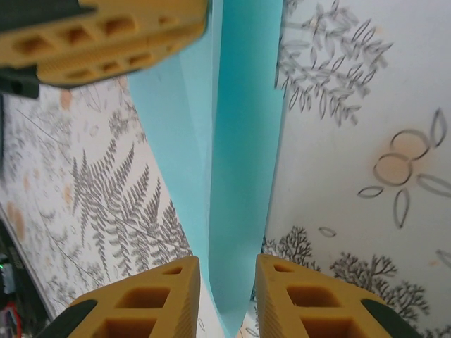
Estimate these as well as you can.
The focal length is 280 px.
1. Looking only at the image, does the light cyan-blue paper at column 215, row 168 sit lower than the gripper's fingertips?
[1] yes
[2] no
2
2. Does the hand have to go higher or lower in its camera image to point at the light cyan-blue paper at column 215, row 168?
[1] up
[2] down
1
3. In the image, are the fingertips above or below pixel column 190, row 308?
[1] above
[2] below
1
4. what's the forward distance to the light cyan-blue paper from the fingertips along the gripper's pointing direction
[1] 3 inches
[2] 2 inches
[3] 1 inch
3
